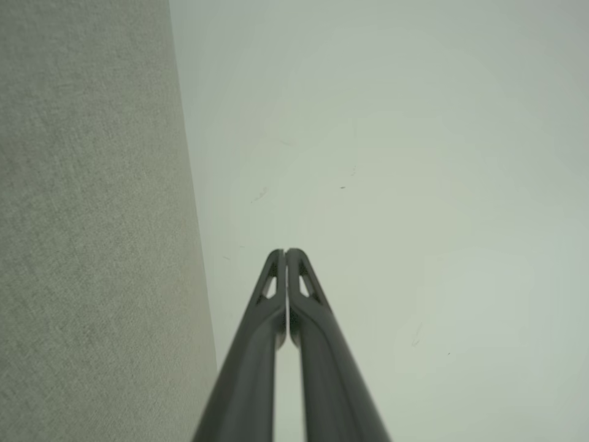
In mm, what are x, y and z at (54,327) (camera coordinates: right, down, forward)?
(-122, 55, 145)

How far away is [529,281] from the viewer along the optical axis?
658mm

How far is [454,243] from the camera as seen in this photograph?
0.638 m

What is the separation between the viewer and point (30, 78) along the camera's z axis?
4.99 inches

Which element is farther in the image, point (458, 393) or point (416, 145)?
point (458, 393)

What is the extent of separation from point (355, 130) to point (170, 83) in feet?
1.073

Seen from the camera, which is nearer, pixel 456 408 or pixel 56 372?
pixel 56 372

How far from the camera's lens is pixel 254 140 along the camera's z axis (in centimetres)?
52.7

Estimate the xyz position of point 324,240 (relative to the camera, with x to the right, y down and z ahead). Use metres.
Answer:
(0.060, 0.040, 0.634)

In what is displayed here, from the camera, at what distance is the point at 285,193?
0.579m

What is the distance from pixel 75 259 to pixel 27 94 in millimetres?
86

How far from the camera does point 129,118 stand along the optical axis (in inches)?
8.26

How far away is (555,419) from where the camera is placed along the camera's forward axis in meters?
0.847

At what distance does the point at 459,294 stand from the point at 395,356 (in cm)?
24.4

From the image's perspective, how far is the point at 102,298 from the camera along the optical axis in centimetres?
18.1

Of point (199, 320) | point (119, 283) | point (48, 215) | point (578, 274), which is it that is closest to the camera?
point (48, 215)

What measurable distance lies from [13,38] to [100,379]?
0.622 feet

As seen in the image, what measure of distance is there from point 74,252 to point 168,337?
15.0cm

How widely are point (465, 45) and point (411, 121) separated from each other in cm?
13.2

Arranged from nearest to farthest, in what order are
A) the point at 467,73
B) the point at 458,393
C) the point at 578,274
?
the point at 467,73 → the point at 578,274 → the point at 458,393

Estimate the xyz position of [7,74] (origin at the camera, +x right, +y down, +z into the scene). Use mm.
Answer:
(-123, -63, 115)

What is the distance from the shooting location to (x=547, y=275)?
2.117 ft

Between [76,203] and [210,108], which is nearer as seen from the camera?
[76,203]
